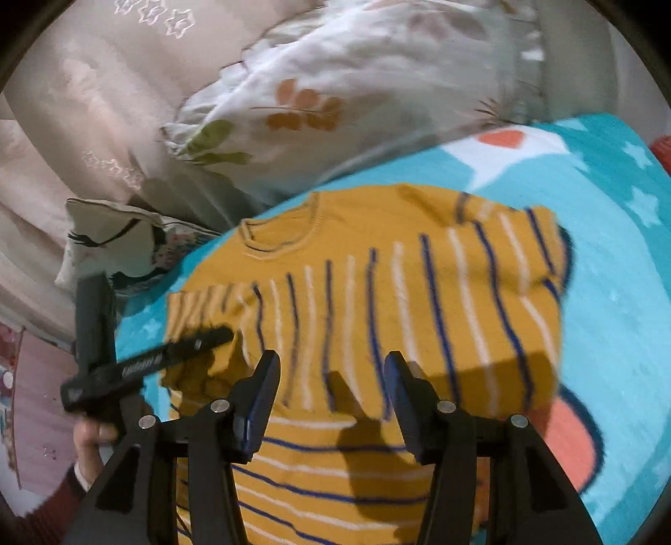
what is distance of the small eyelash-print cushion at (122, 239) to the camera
0.325 m
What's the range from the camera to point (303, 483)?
0.162 m
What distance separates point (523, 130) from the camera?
0.202 m
